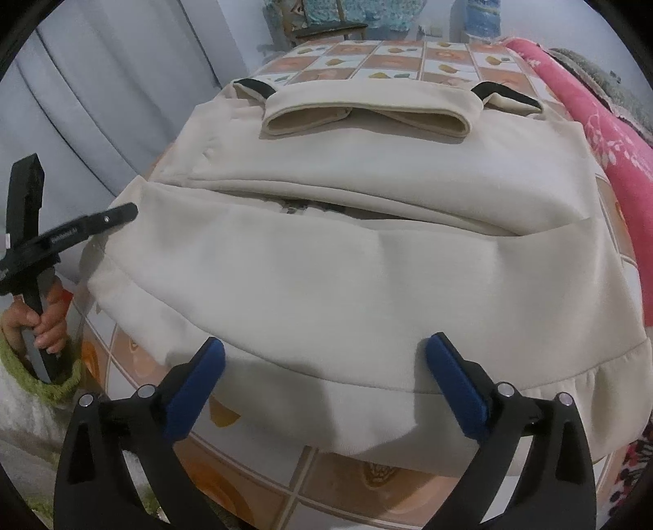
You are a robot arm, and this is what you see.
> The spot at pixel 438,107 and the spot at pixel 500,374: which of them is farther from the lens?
The spot at pixel 438,107 is the farther one.
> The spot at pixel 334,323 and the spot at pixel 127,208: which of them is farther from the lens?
The spot at pixel 127,208 is the farther one.
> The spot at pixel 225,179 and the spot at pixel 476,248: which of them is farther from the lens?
The spot at pixel 225,179 is the farther one.
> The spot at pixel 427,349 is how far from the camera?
Depth: 102 millimeters.
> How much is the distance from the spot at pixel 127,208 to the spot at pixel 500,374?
Around 327 millimeters, point to point.
